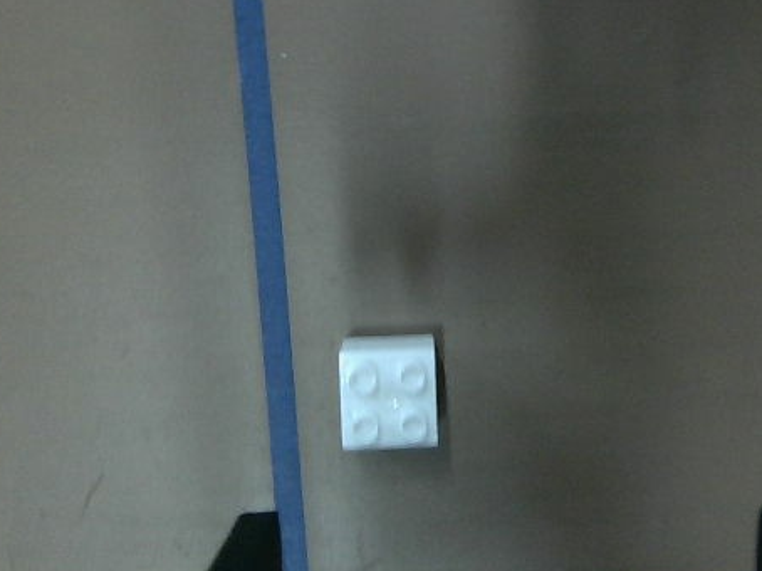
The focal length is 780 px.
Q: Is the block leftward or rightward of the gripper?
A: left
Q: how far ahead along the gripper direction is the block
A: 100mm
